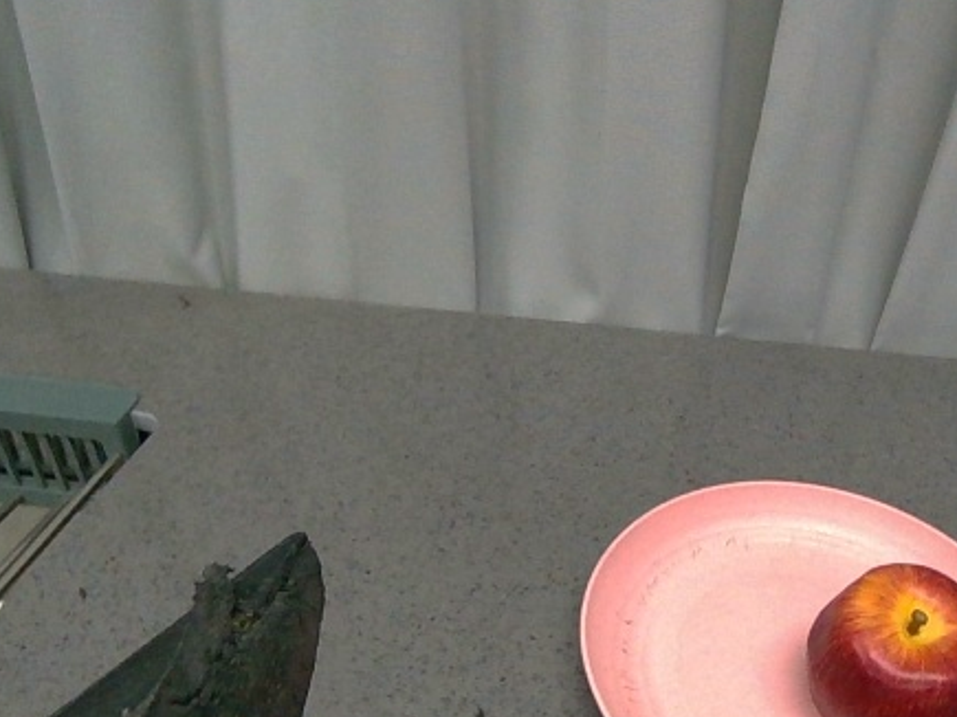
Give me the side offset to the apple at <900, 660>, measured from the fingertips. Answer: Right by 11.5 cm.
how far till the fingertips are even with the apple at <900, 660> Answer: 18.0 cm.
How far vertically does the apple at <900, 660> sit from the gripper's forward line, in the gripper's own frame? Answer: Down by 20.6 cm.
